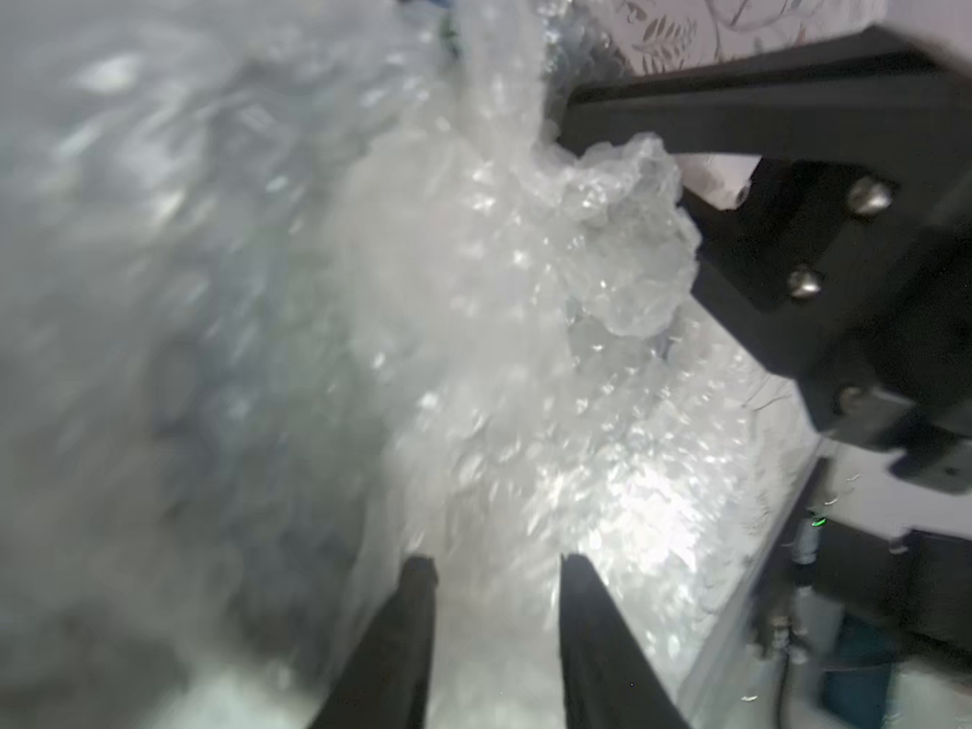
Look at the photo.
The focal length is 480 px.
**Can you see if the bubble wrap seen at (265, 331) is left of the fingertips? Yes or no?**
Yes.

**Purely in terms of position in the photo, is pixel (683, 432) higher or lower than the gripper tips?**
Pixel (683, 432) is higher in the photo.

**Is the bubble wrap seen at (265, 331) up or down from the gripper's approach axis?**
Go up.

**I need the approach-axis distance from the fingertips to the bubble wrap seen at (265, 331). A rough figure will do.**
About 1 centimeter.

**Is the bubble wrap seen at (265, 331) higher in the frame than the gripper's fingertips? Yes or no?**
Yes.

